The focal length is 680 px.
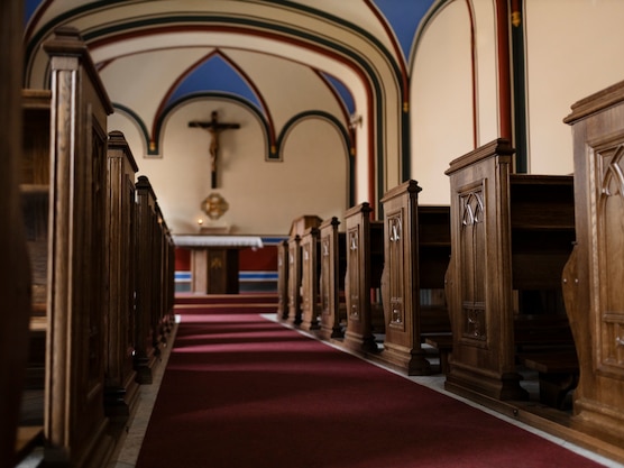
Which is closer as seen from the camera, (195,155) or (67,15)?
(67,15)

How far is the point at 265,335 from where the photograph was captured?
702 cm

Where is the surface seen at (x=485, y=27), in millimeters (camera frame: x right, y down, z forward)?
(2007, -2391, 7853)

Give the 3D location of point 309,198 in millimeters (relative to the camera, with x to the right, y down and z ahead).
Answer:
(-66, -840, 15820)

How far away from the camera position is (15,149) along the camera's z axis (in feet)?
4.16

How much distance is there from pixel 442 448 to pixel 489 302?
1.09 m

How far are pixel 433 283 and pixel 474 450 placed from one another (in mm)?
2398

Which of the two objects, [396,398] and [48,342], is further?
[396,398]

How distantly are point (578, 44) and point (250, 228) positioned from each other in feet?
33.5

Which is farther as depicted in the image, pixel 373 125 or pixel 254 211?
pixel 254 211

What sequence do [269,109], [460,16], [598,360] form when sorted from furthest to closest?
[269,109]
[460,16]
[598,360]

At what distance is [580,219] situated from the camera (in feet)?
8.62

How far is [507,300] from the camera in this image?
327cm

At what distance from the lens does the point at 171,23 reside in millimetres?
10389

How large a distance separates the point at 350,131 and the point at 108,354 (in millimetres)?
13119

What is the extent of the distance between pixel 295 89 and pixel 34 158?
12.7 m

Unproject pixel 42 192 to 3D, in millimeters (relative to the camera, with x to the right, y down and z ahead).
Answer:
(-823, -127, 2056)

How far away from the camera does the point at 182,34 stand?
35.1ft

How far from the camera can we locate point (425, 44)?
9.98 metres

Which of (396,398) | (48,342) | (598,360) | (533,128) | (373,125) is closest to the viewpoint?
(48,342)

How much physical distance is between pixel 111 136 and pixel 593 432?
7.59 feet

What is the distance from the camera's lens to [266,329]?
7773 mm

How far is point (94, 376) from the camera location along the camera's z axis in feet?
7.52
